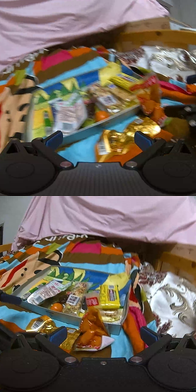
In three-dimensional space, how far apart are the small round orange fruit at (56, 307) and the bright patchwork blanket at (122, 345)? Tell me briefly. Around 16.9 cm, point to point.
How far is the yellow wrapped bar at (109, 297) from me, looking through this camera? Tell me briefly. About 27.9 cm from the camera.
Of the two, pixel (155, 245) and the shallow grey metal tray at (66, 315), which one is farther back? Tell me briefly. Pixel (155, 245) is more distant.
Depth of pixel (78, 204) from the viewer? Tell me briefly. That's 59.9 cm.
